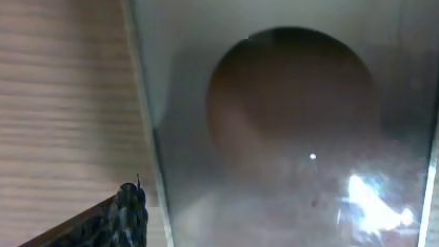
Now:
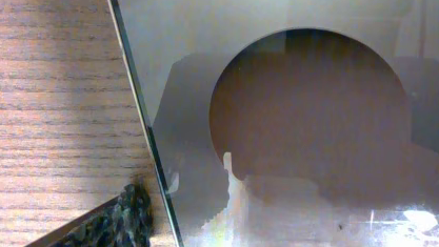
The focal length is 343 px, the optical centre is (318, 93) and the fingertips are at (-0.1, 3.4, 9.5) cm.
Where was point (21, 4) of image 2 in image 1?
out of view
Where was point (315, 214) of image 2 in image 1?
[293, 194]
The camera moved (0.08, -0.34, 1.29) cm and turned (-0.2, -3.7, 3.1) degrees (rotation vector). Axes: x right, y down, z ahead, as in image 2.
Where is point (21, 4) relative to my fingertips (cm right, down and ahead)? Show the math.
Match in image 1: out of view, so can't triangulate
Estimated depth: about 7.8 cm
Right of the camera = (x - centre x) * depth / focal length = (21 - 318) * 7.8 / 343 = -6.8 cm
Down from the camera = (y - centre y) * depth / focal length = (4 - 93) * 7.8 / 343 = -2.0 cm
Offset = (right, down, depth) - fingertips = (-6.8, -2.0, 7.8) - (-0.1, 3.4, 9.5) = (-6.7, -5.4, -1.7) cm
If I closed now, would that point be between the fingertips? no
